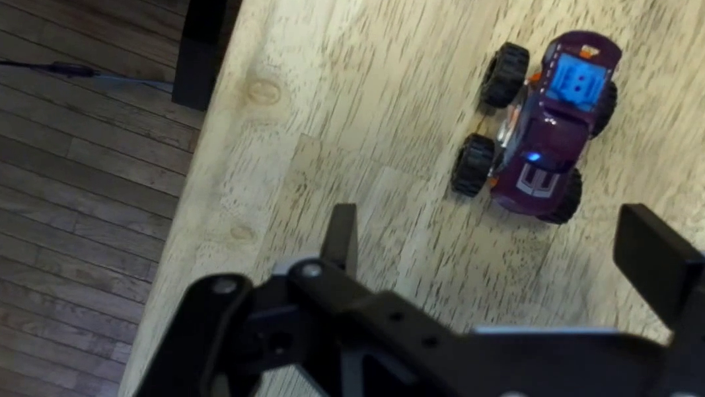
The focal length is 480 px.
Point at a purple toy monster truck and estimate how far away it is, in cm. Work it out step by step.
Pixel: (560, 104)
Opposite edges: (510, 209), (570, 31)
Apparent span = √((570 - 510)² + (209 - 31)²) = 188 px
Real span ≈ 7.0 cm
Distance = focal length · real span / apparent span = 480 · 7.0 / 188 = 17.9 cm
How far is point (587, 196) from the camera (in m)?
0.230
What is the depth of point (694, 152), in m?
0.228
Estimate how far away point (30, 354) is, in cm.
120.6
